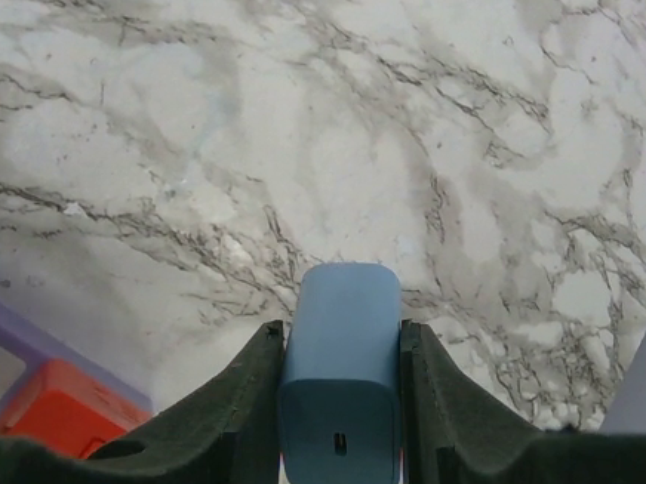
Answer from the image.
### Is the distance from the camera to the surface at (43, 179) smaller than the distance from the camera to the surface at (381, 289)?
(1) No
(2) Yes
(1) No

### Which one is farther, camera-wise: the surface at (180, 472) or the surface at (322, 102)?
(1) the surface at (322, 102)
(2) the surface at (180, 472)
(1) the surface at (322, 102)

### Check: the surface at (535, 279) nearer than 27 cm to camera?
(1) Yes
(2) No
(2) No

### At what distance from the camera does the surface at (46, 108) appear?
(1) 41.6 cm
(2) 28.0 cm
(2) 28.0 cm

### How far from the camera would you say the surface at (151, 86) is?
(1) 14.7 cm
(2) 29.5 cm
(2) 29.5 cm

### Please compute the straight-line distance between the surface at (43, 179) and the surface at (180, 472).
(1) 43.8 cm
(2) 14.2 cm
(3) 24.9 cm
(3) 24.9 cm

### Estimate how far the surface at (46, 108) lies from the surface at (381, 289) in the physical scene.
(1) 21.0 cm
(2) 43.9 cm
(1) 21.0 cm

